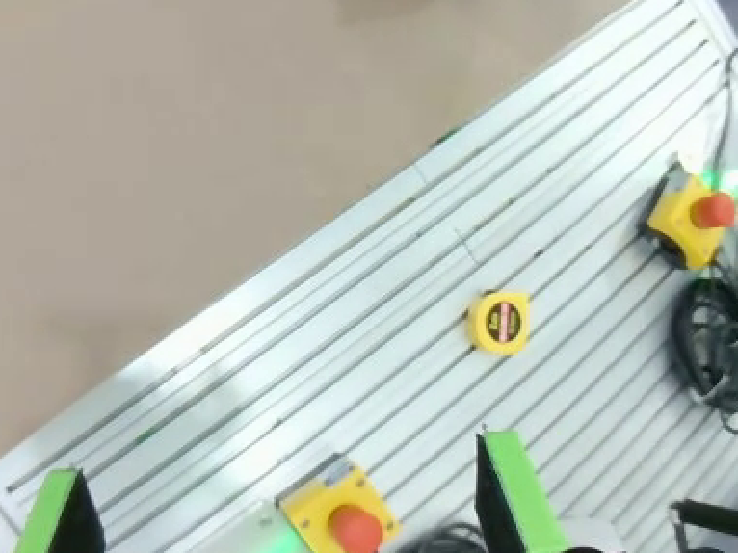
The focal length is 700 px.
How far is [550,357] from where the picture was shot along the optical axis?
27.76 inches

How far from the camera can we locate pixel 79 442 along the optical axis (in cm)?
54.1

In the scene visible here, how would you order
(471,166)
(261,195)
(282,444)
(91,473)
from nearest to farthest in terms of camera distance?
1. (261,195)
2. (91,473)
3. (282,444)
4. (471,166)

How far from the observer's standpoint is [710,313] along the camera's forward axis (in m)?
0.77

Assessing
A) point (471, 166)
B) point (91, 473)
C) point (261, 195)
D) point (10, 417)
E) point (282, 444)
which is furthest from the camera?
point (471, 166)

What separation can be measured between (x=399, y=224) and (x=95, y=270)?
0.31 m

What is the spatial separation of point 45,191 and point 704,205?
2.051 feet

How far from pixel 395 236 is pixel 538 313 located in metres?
0.17

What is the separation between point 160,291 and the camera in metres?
0.44

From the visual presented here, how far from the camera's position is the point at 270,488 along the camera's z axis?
23.48 inches

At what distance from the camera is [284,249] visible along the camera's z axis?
469mm

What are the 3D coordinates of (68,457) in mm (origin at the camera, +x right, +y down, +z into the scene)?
(-248, 154, 537)

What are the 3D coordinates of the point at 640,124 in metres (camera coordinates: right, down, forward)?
(0.317, -0.172, 0.760)

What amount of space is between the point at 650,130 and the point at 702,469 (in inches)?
16.19

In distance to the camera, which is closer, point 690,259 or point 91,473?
point 91,473

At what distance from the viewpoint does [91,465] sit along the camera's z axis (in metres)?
0.54

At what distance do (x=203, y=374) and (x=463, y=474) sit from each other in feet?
0.89

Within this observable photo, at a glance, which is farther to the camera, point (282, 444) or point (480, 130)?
point (480, 130)

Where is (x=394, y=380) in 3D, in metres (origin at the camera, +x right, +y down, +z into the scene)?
(0.024, 0.095, 0.642)

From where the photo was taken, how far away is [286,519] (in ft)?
1.96

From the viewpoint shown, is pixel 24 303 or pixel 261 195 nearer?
pixel 24 303

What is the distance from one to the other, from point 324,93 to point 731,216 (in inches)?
17.98

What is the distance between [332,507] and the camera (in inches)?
21.92
